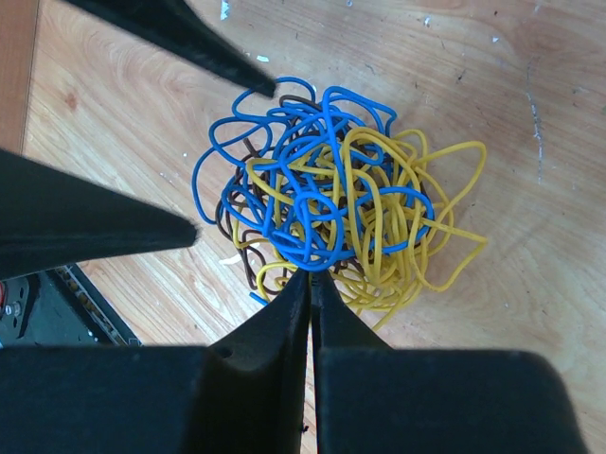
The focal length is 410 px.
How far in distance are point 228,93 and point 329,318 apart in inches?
6.83

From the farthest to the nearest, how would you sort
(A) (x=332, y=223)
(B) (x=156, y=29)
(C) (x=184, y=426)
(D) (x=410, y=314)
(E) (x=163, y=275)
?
(E) (x=163, y=275), (D) (x=410, y=314), (A) (x=332, y=223), (B) (x=156, y=29), (C) (x=184, y=426)

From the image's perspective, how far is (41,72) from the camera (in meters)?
0.357

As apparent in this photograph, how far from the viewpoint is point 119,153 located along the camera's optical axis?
297 millimetres

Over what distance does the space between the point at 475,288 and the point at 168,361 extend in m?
0.149

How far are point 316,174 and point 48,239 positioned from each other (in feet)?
0.256

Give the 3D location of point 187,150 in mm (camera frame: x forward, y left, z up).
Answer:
(253, 70, 47)

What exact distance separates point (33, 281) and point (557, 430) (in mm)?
442

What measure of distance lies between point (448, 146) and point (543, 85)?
0.129 feet

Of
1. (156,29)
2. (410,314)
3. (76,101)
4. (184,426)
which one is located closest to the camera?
(184,426)

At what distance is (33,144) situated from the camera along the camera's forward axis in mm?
373

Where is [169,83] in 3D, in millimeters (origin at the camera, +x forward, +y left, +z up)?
(260, 83, 90)

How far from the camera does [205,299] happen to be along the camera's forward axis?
0.253m

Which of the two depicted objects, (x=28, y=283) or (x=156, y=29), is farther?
(x=28, y=283)

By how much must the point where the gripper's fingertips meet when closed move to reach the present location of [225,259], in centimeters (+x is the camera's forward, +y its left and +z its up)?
(9.1, 4.9, 0.0)

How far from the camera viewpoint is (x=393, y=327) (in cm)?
18.0

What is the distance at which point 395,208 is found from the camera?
0.133 m

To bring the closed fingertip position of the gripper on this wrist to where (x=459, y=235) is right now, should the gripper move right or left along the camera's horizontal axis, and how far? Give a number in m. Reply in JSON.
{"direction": "right", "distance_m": 0.059}

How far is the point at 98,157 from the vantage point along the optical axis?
1.029ft

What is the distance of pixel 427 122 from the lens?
16.5cm

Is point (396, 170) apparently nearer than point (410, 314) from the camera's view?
Yes

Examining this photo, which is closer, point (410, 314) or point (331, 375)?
point (331, 375)

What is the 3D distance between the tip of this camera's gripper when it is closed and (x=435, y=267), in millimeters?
54

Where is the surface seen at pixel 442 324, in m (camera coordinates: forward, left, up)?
(0.167, -0.059, -0.041)

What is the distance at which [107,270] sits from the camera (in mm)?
316

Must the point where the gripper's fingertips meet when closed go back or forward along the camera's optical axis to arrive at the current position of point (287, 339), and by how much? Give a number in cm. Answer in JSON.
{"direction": "back", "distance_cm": 6.6}

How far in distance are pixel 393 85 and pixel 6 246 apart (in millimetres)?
146
